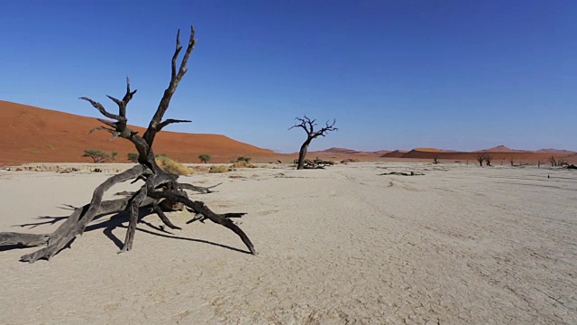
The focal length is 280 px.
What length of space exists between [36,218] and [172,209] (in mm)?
2387

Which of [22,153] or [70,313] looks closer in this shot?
[70,313]

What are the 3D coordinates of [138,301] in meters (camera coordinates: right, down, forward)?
(-1.25, 1.16, 2.34)

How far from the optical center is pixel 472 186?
9820 millimetres

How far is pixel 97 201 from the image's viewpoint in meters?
3.58

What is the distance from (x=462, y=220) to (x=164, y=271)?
492cm

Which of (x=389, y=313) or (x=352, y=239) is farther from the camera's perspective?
(x=352, y=239)

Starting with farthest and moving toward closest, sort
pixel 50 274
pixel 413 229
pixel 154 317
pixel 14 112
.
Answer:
pixel 14 112 > pixel 413 229 > pixel 50 274 > pixel 154 317

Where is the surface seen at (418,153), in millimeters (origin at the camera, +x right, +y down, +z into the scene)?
(31238, -2054, 67562)

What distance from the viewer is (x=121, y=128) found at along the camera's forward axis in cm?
369

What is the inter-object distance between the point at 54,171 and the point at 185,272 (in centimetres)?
1483

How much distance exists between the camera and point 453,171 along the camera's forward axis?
17953mm

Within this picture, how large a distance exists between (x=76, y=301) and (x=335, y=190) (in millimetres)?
7320

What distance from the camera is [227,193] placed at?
8039 millimetres

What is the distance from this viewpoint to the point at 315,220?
520 centimetres

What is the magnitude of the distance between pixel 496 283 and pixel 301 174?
11.6 metres

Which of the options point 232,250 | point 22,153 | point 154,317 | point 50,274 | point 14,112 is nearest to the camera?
point 154,317

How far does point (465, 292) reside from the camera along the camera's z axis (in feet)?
8.21

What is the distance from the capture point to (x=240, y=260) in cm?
328

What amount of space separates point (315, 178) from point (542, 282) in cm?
966

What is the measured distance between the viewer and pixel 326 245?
12.6 ft

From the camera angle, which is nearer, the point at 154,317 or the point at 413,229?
the point at 154,317

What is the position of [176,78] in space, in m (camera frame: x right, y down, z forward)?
(-1.71, -1.28, 4.29)
